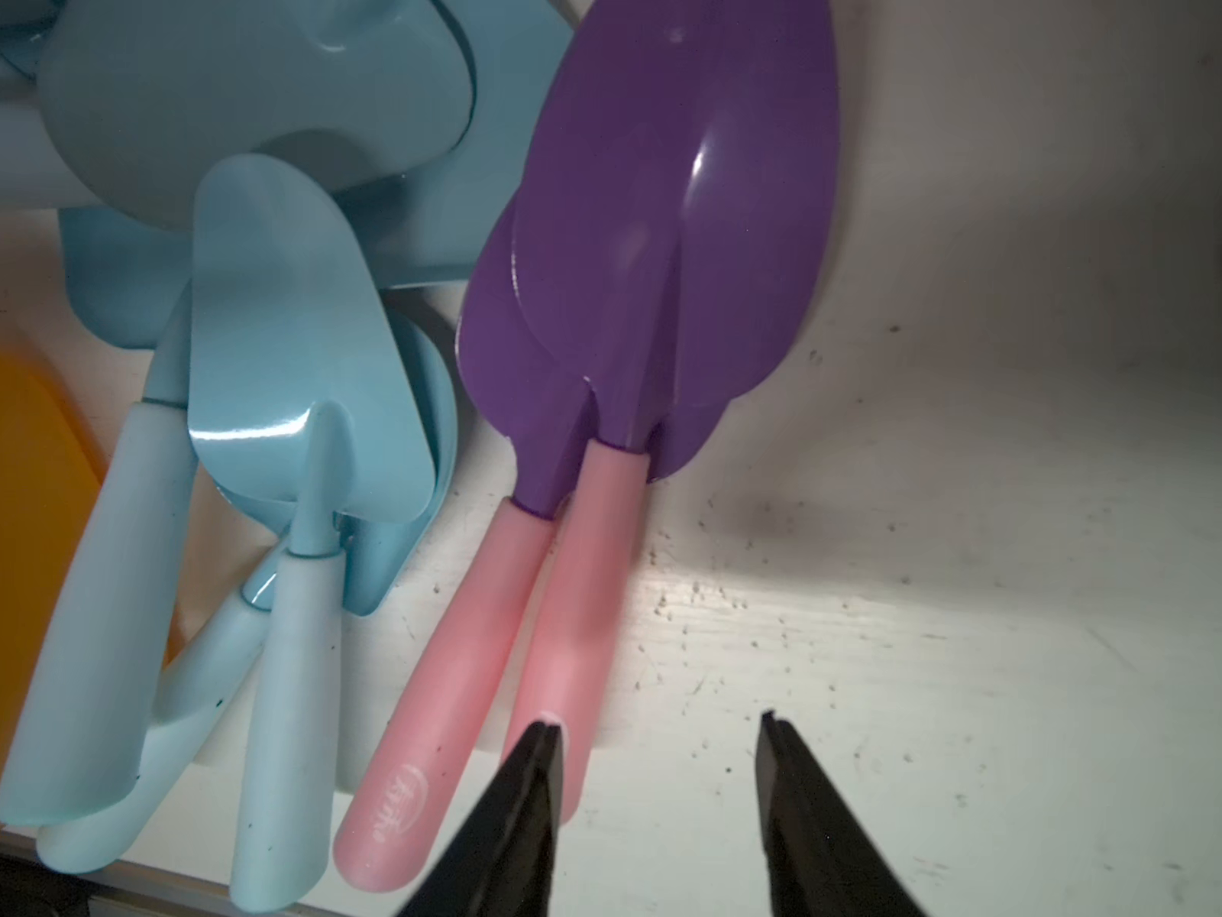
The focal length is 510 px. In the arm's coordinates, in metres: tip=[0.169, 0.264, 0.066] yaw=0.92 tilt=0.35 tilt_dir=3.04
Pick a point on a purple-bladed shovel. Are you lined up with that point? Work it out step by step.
Purple-bladed shovel: pixel (674, 205)
Where the gripper would land: (694, 603)
Error right in the image: about -0.004 m
Error up in the image: about 0.098 m
Image right, in the arm's axes = (cos(yaw), sin(yaw)) = (cos(0.92), sin(0.92)) = (0.606, 0.796)
Image up, in the arm's axes = (-sin(yaw), cos(yaw)) = (-0.796, 0.606)
Move = error right * image right + error up * image up = -0.004 * (0.606, 0.796) + 0.098 * (-0.796, 0.606) = (-0.080, 0.056) m
New position = tip + move = (0.169, 0.264) + (-0.080, 0.056) = (0.089, 0.320) m
Length of the move = sqrt((-0.080)^2 + 0.056^2) = 0.098 m
Lined up (within 0.02 m)? 0.098 >= 0.02, so no
